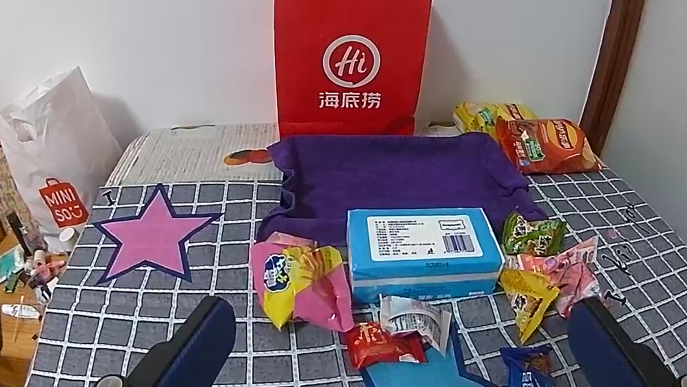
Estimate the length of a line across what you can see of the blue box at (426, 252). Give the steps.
True span ≈ 15.8 cm
Opposite edges: (348, 257), (500, 248)
Apparent span = √((500 - 348)² + (257 - 248)²) = 152 px
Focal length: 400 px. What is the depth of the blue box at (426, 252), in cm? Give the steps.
Depth = focal length · true span / apparent span = 400 · 15.8 / 152 = 41.6 cm
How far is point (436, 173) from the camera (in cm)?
61.4
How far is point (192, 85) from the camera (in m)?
0.633
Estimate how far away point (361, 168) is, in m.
0.602
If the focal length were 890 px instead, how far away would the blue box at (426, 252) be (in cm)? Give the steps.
Depth = focal length · true span / apparent span = 890 · 15.8 / 152 = 92.5 cm
